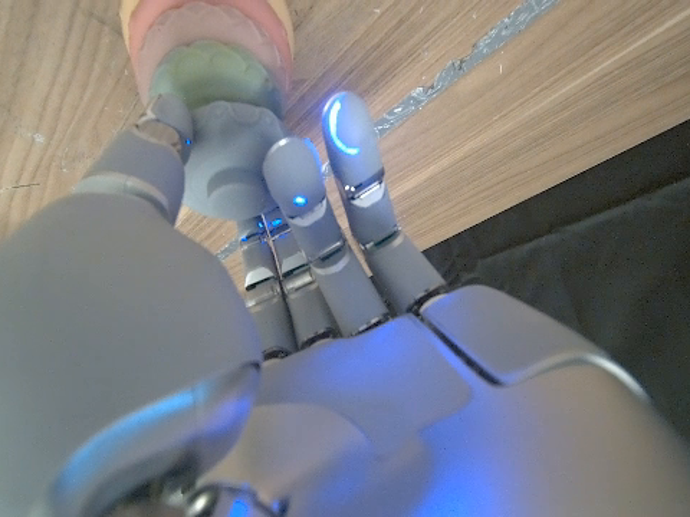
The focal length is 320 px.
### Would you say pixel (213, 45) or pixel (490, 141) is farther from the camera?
Pixel (490, 141).

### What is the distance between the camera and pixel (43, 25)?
0.16 m.

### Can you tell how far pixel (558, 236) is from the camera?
0.41 m.

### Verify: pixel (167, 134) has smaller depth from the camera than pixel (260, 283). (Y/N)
Y.

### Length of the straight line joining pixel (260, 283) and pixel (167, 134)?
0.06 m.

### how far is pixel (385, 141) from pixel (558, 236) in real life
0.26 m.

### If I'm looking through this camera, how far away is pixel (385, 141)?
0.29 m.

